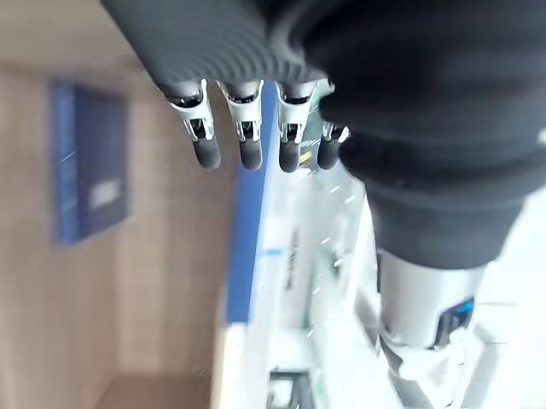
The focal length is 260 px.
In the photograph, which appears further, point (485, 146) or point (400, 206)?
point (400, 206)

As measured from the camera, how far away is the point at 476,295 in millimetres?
139

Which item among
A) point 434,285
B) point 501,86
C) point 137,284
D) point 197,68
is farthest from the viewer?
point 137,284

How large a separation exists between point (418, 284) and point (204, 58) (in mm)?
101

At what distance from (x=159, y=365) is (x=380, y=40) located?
72.6 cm

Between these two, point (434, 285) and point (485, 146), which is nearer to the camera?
point (485, 146)

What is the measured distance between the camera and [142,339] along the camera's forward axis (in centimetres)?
56.9

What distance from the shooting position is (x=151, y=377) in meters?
0.560

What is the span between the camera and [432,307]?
0.108m

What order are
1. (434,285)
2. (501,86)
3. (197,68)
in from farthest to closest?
(434,285) → (197,68) → (501,86)

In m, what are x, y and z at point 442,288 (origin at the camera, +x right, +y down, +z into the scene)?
(0.062, 0.029, 0.100)

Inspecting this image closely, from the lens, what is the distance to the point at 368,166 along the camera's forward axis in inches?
2.56

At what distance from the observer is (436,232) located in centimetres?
6.9

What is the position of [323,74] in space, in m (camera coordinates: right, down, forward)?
(0.009, -0.029, 0.054)

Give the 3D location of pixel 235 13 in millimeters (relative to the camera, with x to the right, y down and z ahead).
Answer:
(-10, -45, 58)

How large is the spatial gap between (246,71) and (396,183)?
0.044 meters

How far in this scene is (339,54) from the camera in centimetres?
4.5

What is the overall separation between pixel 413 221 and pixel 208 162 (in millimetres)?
143

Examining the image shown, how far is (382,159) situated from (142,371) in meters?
0.708

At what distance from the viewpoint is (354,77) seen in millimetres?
46

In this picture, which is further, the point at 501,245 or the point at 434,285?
the point at 434,285

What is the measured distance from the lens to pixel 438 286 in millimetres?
100
